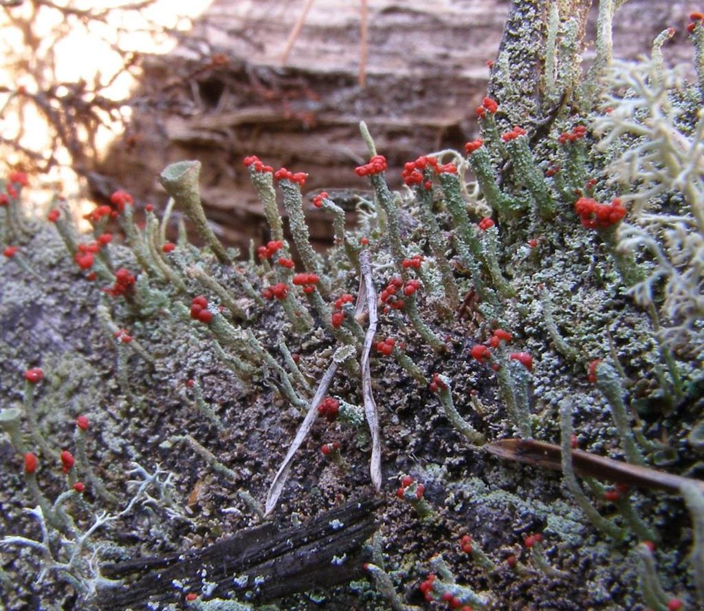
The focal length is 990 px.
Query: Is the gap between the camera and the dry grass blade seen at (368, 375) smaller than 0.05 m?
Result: Nope
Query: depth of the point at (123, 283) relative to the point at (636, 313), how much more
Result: Roughly 0.030 m.
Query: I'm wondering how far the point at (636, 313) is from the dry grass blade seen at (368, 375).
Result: About 0.034 m.
